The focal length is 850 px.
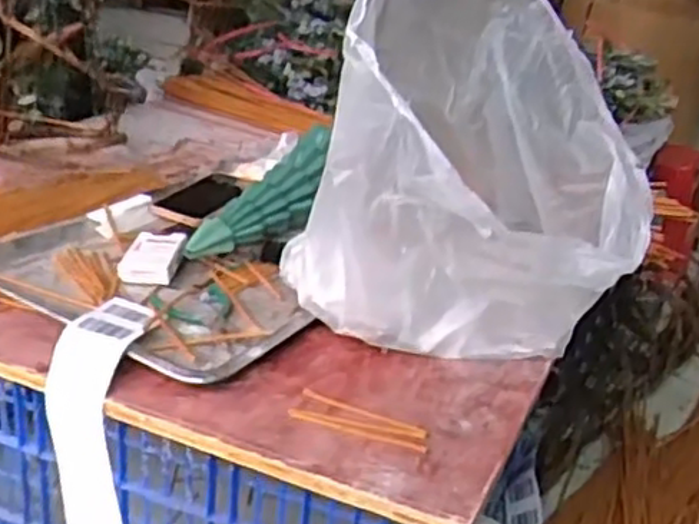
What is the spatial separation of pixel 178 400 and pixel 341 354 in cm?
17.8

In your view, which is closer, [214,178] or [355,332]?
[355,332]

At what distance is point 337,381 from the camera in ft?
2.674

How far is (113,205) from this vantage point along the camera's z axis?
1095 millimetres

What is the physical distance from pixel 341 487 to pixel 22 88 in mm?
1048

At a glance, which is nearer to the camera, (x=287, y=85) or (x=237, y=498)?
(x=237, y=498)

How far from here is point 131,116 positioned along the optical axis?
1.623m

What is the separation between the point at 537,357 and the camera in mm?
880

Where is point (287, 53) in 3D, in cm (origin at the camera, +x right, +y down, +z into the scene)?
(-13.8, -46.4, 188.1)

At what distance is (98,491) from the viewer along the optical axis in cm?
78.2

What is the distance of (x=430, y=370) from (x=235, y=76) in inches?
47.52

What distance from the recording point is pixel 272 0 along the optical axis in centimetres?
203.1

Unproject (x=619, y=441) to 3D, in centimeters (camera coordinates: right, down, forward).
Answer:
(51.4, 34.2, 160.1)

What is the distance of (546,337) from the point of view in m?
0.852

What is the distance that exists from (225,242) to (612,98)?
1.137 meters

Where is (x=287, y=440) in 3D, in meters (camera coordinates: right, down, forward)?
(-0.052, 0.149, 0.713)

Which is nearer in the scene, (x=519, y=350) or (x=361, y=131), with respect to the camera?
(x=361, y=131)

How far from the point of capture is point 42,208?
3.535 feet

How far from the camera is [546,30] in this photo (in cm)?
78.7

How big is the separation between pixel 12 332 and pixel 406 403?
15.22 inches

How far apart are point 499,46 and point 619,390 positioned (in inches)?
44.75

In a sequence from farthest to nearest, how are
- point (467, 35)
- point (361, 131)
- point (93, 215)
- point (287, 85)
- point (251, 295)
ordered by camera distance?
1. point (287, 85)
2. point (93, 215)
3. point (251, 295)
4. point (467, 35)
5. point (361, 131)

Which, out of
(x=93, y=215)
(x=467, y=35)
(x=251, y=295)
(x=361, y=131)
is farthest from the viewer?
(x=93, y=215)
